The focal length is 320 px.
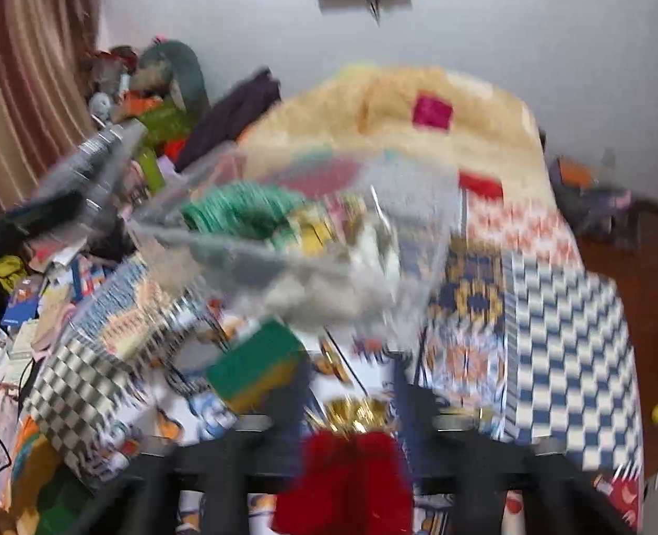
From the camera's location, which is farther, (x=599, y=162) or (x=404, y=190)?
(x=599, y=162)

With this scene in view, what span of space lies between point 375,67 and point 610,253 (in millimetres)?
1335

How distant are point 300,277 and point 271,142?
60.5 cm

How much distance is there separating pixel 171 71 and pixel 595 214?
214.6 cm

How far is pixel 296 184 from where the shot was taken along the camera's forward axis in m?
0.429

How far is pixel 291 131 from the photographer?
730 millimetres

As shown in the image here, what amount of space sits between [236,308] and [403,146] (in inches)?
17.28

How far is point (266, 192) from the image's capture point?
280 mm

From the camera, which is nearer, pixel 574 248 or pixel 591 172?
pixel 574 248

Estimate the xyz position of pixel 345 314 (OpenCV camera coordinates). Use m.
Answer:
(0.011, 0.031, 0.213)

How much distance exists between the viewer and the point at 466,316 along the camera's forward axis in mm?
234

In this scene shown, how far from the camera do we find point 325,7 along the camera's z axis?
113.3cm

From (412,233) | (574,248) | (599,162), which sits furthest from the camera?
(599,162)

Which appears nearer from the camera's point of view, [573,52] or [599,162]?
[573,52]

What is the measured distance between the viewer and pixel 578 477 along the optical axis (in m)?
0.044

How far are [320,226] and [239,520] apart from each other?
0.658 ft

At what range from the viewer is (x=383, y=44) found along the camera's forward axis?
120.0 centimetres

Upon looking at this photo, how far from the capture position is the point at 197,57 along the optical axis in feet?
4.771

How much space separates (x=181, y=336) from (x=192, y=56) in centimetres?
179.8

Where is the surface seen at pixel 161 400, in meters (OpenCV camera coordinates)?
(-0.127, 0.097, 0.204)

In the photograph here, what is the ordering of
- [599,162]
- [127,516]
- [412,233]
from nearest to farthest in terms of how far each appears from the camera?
[127,516] < [412,233] < [599,162]

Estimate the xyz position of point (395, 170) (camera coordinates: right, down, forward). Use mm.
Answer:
(97, -146, 462)

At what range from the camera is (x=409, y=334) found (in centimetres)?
20.3
